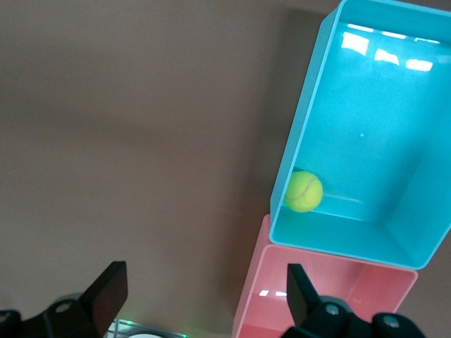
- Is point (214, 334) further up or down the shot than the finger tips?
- Down
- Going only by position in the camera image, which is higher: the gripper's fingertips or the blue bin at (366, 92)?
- The blue bin at (366, 92)
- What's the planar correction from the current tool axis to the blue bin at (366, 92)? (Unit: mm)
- 223 millimeters to the right, then 147 millimeters up
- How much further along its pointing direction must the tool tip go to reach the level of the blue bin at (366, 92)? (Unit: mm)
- About 261 millimeters
